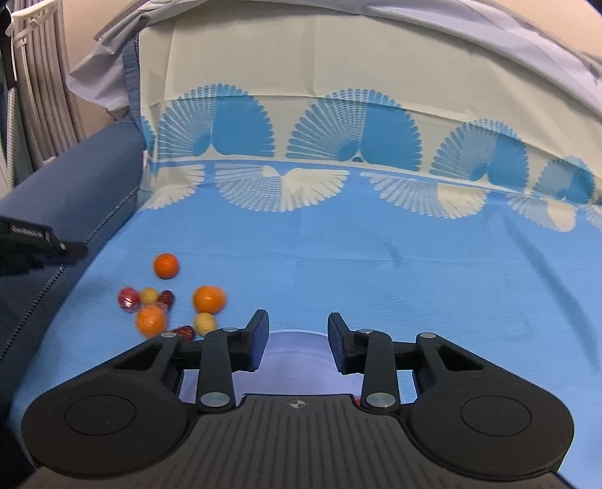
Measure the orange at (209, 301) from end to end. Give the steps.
True span ≈ 3.1 cm
Edge pixels: (209, 313), (210, 285)
Apparent span = √((210 - 209)² + (313 - 285)²) = 28 px
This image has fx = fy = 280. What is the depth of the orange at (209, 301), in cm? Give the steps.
Distance from the camera = focal length × true span / apparent span = 280 × 3.1 / 28 = 31.0 cm
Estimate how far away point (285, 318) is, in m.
0.313
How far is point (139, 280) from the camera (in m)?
0.359
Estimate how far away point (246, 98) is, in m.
0.494
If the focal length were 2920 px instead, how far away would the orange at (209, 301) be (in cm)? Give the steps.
Distance from the camera = focal length × true span / apparent span = 2920 × 3.1 / 28 = 323.3 cm
